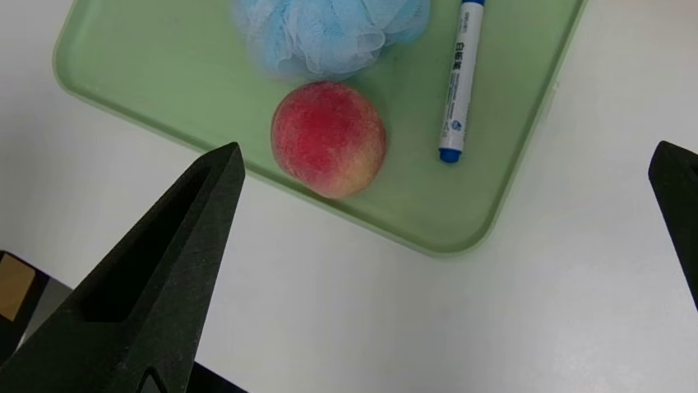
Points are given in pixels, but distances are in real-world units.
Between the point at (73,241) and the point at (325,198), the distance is 21.7 cm.
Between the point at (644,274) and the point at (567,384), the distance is 8.4 cm.
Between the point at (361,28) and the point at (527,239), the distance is 17.0 cm.
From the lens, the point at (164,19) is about 44.0 cm away.
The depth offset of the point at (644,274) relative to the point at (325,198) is -6.6 cm.
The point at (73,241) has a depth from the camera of 44.9 cm.
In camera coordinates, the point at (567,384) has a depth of 32.6 cm.
